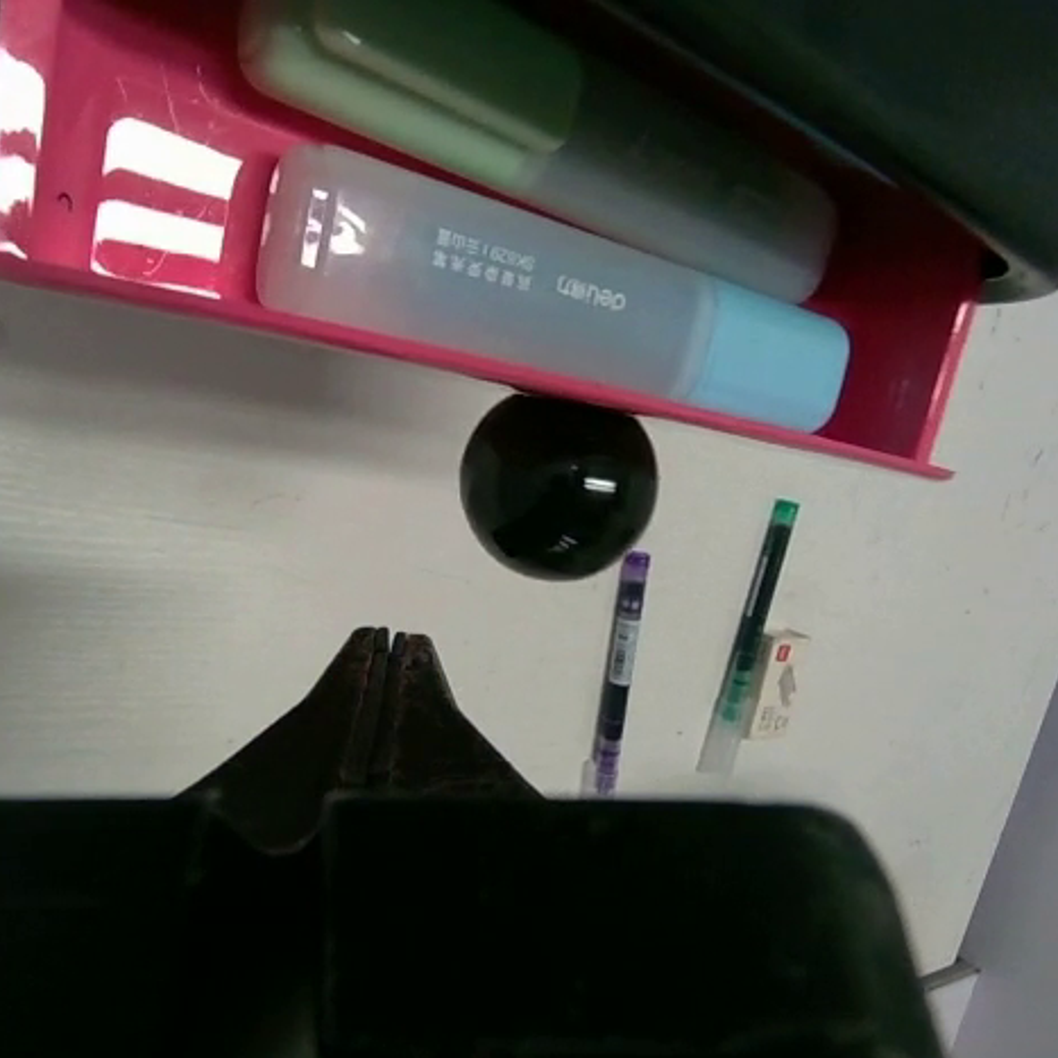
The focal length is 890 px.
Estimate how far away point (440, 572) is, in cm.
32.5
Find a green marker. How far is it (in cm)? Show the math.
Pixel: (726, 726)
Edge pixels: (713, 770), (790, 500)
Apparent size = √((790 - 713)² + (770 - 500)²) = 281 px
Actual size ≈ 14.3 cm
Depth = focal length · actual size / apparent size = 890 · 14.3 / 281 = 45.3 cm
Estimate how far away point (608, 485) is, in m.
0.128
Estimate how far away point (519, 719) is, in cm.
36.9
